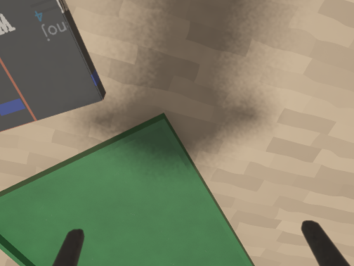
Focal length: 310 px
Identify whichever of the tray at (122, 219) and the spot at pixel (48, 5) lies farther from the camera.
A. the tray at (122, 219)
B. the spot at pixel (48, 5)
A
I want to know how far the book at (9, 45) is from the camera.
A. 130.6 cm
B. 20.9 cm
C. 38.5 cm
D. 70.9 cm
B
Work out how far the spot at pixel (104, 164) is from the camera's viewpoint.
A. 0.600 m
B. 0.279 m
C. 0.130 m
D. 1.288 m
B
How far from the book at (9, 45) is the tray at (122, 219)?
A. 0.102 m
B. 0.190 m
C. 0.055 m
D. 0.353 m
B
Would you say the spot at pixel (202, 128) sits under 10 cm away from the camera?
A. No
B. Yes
A
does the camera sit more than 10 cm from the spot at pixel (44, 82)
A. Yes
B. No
A
